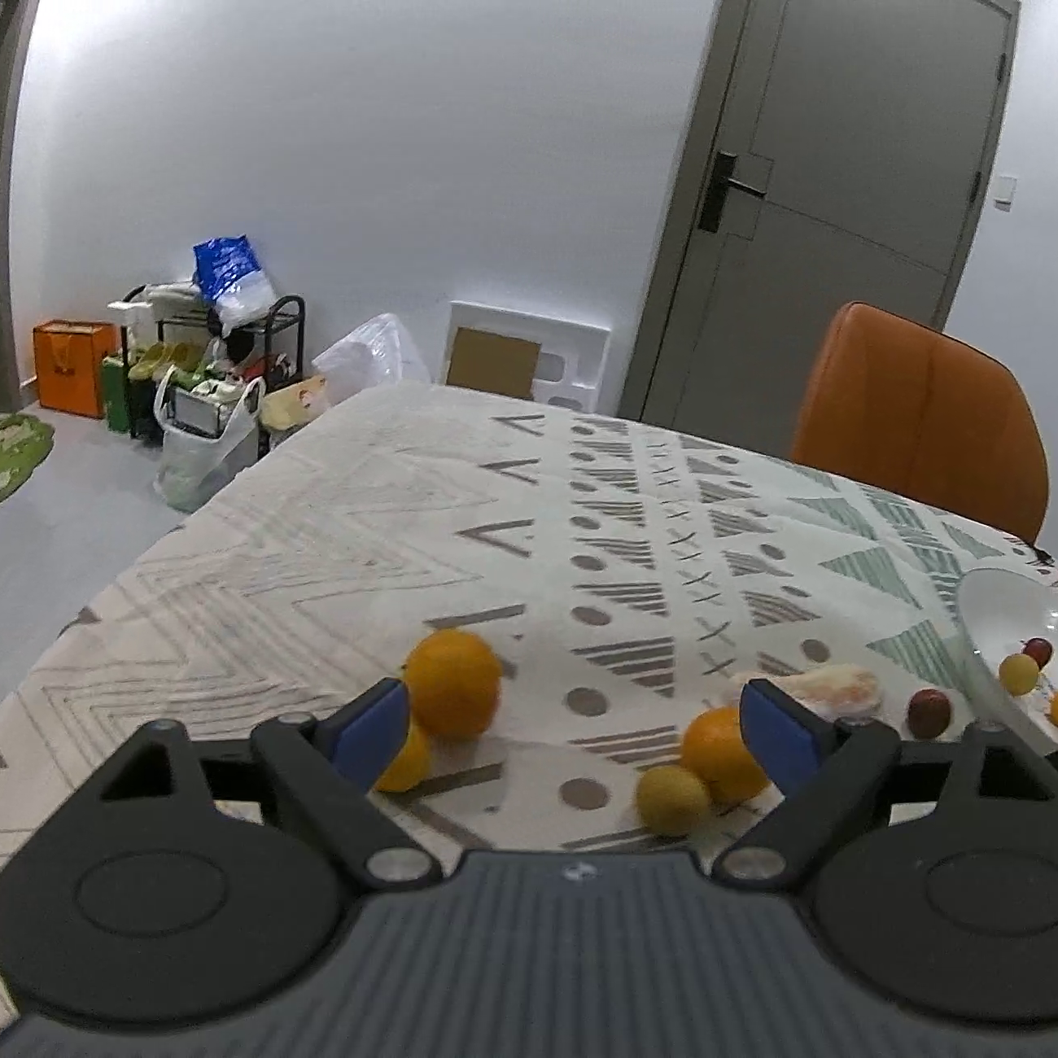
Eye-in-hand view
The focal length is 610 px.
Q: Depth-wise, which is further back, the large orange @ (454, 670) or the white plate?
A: white plate
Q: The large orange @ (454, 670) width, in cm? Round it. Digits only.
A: 4
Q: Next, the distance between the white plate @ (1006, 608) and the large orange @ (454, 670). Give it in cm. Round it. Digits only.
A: 38
